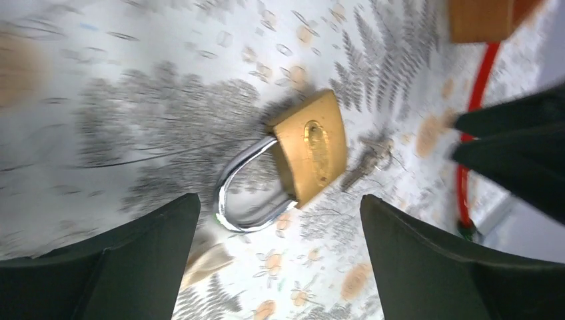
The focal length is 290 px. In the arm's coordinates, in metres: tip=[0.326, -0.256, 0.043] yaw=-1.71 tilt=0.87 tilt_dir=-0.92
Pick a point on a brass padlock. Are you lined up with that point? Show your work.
Brass padlock: pixel (304, 138)
Where the gripper would land, going straight down: (243, 181)
Gap right in the image ≈ 0.032 m
Gap up in the image ≈ 0.026 m
Image right, in the arm's axes = (cos(yaw), sin(yaw)) = (cos(-1.71), sin(-1.71)) = (-0.139, -0.990)
Image up, in the arm's axes = (-sin(yaw), cos(yaw)) = (0.990, -0.139)
Move = gap right × image right + gap up × image up = 0.032 × (-0.139, -0.990) + 0.026 × (0.990, -0.139) = (0.021, -0.035) m
New position = tip + move = (0.326, -0.256) + (0.021, -0.035) = (0.347, -0.291) m
Length of the move = √(0.021² + (-0.035)²) = 0.041 m
Lined up (within 0.02 m)? 0.041 ≥ 0.02, so no
